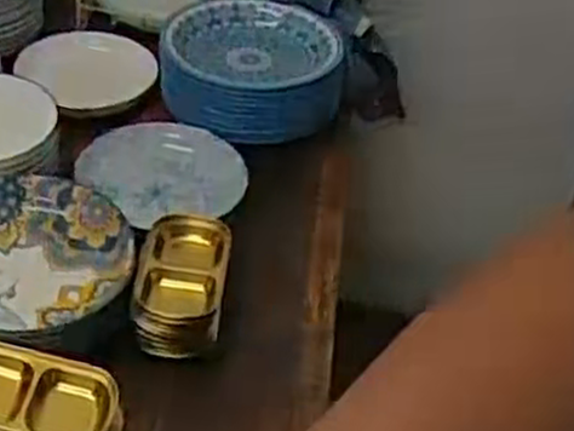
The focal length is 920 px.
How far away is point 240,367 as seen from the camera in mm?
904

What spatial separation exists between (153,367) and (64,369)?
0.09 meters

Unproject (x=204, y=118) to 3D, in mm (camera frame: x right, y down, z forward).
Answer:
(-109, -128, 1203)

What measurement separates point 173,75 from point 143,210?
0.678 ft

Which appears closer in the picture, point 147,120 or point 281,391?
point 281,391

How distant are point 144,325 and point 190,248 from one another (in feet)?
0.42

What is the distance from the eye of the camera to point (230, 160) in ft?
3.88

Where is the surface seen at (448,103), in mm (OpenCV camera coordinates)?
(259, -183, 1552)

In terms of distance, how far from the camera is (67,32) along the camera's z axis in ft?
4.50

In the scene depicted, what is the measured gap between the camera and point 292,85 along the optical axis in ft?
4.06

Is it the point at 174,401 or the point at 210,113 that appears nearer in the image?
the point at 174,401

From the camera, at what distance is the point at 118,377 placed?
85.9 centimetres

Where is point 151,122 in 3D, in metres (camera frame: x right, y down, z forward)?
(-0.171, -0.118, 1.158)

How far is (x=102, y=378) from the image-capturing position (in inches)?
32.37

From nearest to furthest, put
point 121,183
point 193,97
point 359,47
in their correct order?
point 121,183 → point 193,97 → point 359,47

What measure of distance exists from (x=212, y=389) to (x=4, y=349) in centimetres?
20.2

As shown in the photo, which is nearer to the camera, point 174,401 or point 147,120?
point 174,401

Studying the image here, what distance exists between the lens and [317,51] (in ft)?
4.17

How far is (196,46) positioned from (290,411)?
54.6 centimetres

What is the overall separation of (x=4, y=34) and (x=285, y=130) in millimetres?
520

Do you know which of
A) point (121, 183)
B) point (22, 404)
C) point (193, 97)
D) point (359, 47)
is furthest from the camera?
point (359, 47)

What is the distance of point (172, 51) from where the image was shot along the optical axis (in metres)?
1.20

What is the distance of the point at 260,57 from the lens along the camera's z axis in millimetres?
1261
